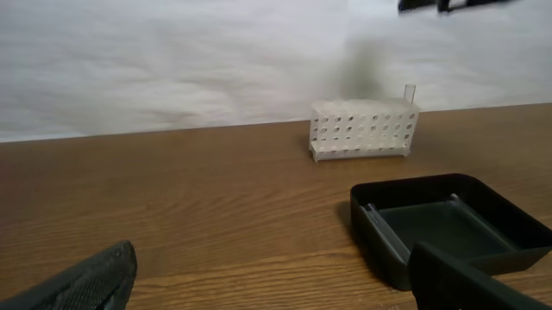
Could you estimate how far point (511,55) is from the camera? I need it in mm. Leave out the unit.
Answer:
675
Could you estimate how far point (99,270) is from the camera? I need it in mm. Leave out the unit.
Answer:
78
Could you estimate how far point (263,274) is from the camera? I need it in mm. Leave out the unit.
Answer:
295
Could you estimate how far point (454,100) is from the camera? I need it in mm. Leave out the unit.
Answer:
713
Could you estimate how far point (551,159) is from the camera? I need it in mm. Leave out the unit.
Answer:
508
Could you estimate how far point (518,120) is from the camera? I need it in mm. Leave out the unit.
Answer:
662
